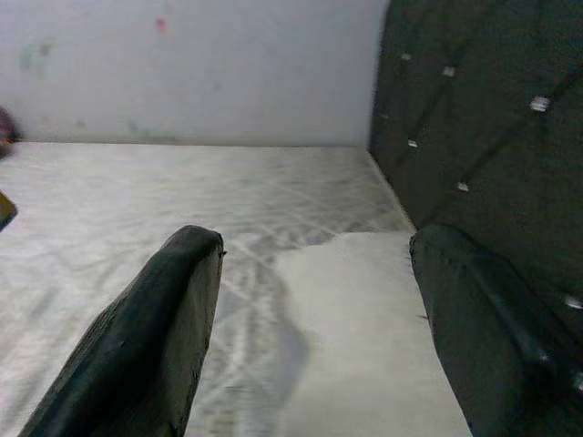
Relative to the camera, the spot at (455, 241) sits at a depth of 9 cm.
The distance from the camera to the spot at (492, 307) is 7 cm.
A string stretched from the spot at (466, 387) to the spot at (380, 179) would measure 100 cm.
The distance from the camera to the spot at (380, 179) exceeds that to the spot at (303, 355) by 64 cm.
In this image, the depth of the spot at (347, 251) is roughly 53 cm.
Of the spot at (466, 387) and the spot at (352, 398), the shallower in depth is the spot at (466, 387).
